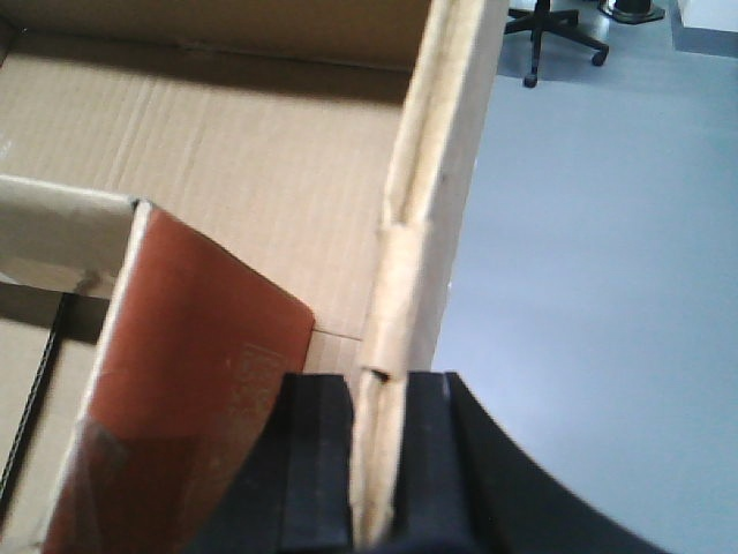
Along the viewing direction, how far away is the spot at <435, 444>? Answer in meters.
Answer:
Maybe 0.093 meters.
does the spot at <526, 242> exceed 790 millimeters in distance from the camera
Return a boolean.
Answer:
True
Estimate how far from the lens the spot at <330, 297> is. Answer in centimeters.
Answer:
That's 28.8 centimeters.
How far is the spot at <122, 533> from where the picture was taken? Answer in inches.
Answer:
I'd say 6.9 inches.
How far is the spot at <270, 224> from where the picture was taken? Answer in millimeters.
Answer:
Maybe 302 millimeters.
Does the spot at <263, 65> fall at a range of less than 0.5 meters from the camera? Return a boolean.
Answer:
True
